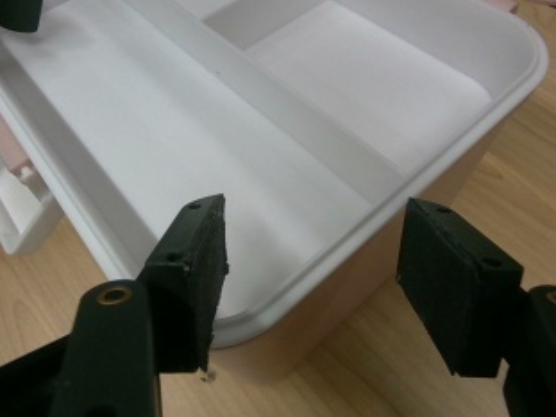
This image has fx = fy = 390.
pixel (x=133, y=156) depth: 0.20 m
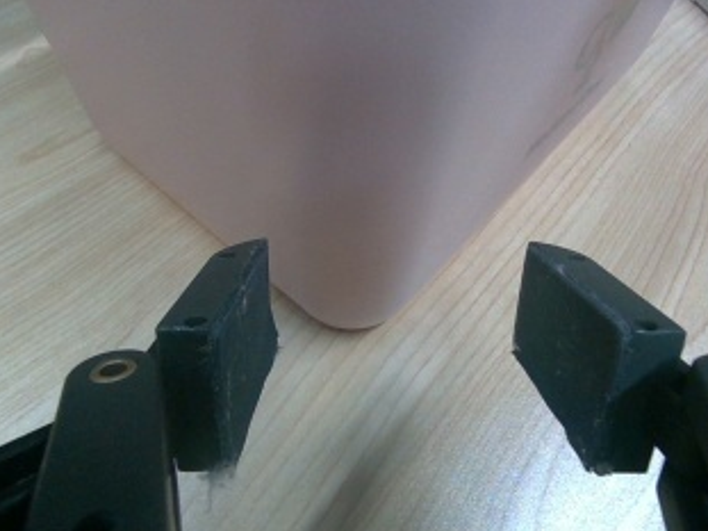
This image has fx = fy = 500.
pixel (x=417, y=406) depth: 0.15 m
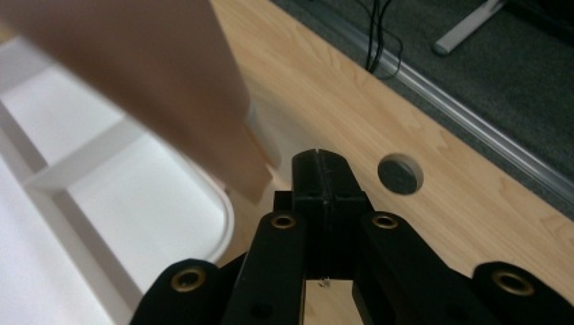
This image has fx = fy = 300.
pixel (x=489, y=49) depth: 1.28 m
